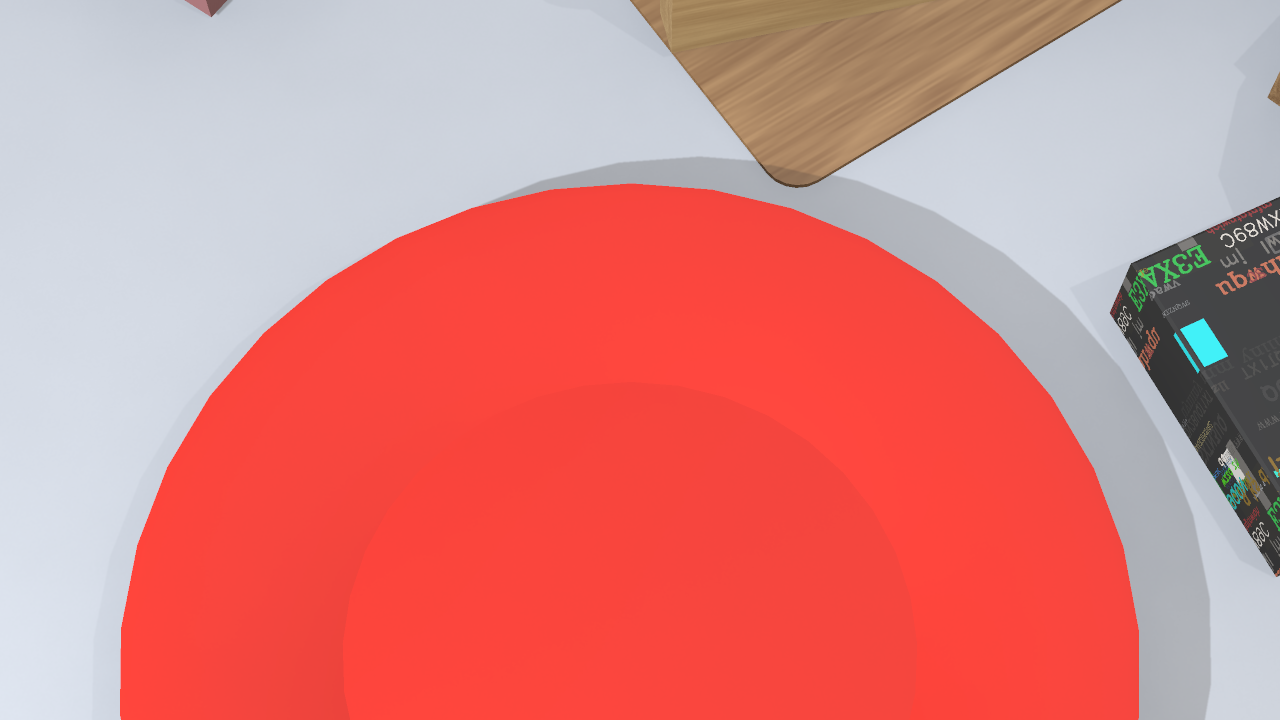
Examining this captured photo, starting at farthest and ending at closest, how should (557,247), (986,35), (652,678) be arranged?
(986,35) > (557,247) > (652,678)

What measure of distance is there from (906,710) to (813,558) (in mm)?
45

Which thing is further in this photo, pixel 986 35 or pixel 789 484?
pixel 986 35

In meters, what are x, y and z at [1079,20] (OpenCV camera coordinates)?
(0.124, -0.096, 0.635)

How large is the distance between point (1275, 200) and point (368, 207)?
24.0cm

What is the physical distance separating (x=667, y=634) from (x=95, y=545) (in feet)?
0.485

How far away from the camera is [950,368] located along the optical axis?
576 mm

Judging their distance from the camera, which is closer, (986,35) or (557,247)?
(557,247)

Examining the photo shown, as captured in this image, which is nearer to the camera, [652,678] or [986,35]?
[652,678]

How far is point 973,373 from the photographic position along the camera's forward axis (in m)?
0.575

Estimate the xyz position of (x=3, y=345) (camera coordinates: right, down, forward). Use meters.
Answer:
(-0.169, -0.004, 0.595)

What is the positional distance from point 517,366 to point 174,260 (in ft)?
0.329

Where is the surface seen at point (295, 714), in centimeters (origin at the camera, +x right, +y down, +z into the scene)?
(-8.4, 8.6, 54.5)

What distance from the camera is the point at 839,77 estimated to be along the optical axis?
0.627m

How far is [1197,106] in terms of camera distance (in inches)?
24.59

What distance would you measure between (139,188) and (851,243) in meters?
0.195

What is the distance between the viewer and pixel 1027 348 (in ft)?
1.948

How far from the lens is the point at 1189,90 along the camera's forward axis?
627mm

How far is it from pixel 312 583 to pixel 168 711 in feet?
0.156

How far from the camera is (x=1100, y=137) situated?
621 millimetres

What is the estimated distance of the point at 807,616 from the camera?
1.833 feet

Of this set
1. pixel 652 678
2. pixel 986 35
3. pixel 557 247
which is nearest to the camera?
pixel 652 678

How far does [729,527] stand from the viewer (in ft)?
1.866
